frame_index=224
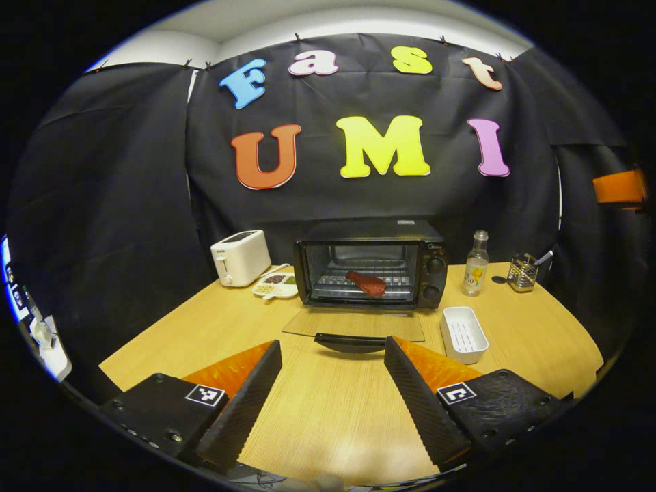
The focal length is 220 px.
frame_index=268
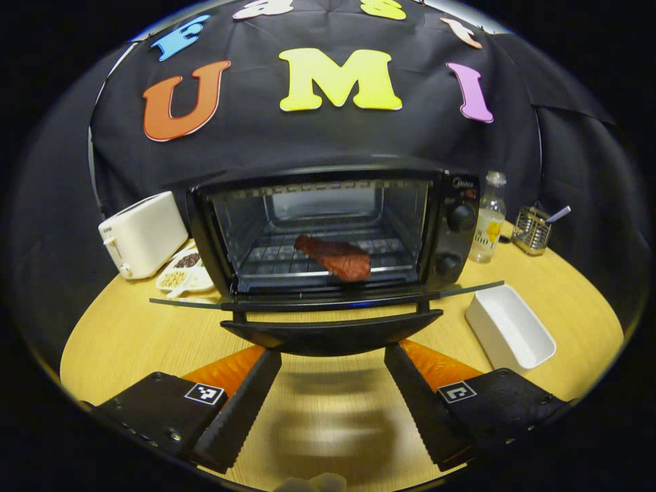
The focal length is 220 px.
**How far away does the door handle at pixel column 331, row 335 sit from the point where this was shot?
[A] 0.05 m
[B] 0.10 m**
B

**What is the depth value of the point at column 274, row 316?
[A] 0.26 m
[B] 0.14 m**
A

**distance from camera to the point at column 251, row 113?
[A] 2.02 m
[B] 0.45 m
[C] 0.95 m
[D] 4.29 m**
B

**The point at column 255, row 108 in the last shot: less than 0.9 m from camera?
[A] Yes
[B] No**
A

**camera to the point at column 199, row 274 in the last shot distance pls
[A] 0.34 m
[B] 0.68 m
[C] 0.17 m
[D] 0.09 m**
A

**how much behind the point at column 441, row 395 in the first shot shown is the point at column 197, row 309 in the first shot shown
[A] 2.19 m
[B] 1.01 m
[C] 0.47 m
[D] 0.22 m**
C

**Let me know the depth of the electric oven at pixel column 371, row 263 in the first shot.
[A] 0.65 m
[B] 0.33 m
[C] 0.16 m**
A

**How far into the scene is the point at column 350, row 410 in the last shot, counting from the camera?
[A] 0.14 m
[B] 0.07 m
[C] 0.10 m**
A

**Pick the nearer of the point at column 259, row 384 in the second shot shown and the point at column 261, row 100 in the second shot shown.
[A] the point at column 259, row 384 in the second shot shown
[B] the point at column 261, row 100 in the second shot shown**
A

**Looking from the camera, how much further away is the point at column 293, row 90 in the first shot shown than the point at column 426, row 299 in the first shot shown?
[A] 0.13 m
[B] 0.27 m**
B

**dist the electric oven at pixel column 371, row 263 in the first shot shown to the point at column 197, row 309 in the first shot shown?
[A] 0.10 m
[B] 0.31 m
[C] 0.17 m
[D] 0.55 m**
D

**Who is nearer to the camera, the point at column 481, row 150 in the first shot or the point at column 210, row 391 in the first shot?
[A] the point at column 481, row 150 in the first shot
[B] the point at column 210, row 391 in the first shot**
B

